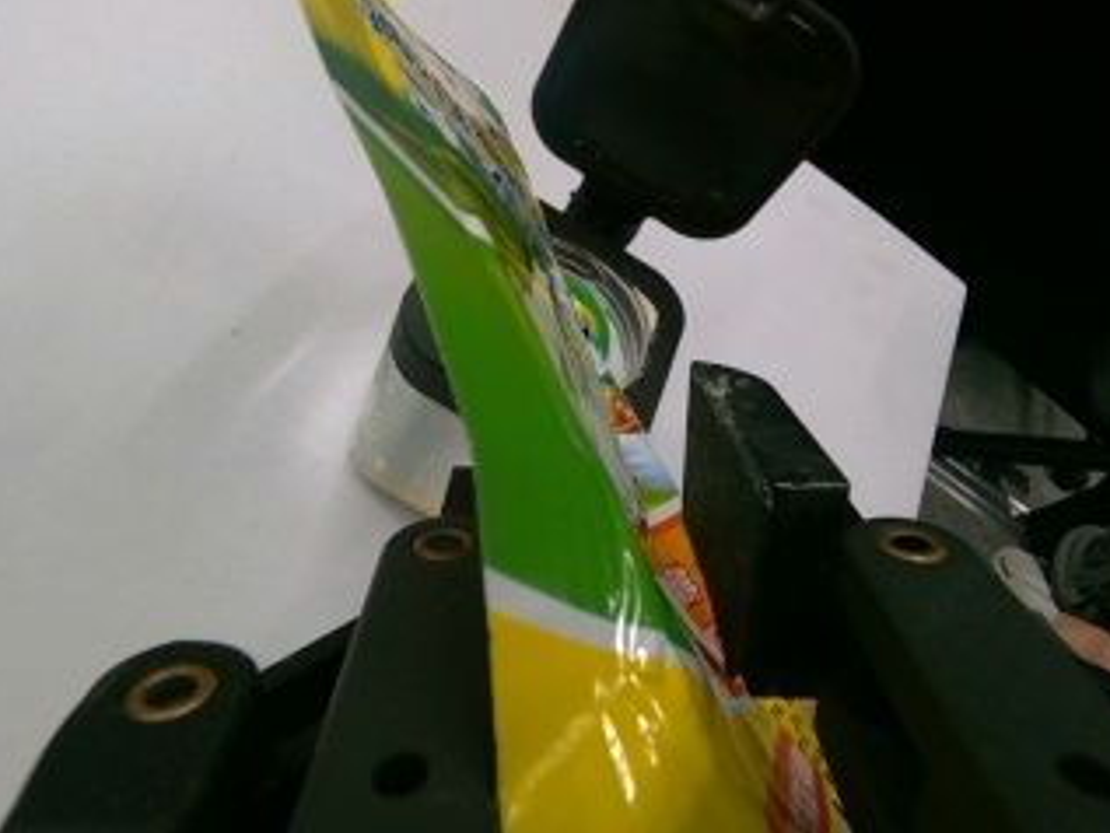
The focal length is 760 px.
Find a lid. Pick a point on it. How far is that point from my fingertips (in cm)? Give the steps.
Where the fingertips would meet: pixel (622, 460), depth ≈ 11.2 cm
Lid: pixel (695, 85), depth ≈ 19.8 cm
Forward = object depth - fingertip depth = 19.8 - 11.2 = 8.6 cm
Right of the fingertips ≈ 2.7 cm
Down from the fingertips ≈ -9.3 cm
Distance = √(forward² + right² + down²) = √(8.6² + 2.7² + (-9.3)²) = 13.0 cm
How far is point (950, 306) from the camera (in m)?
0.437
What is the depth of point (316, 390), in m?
0.262
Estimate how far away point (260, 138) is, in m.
0.304
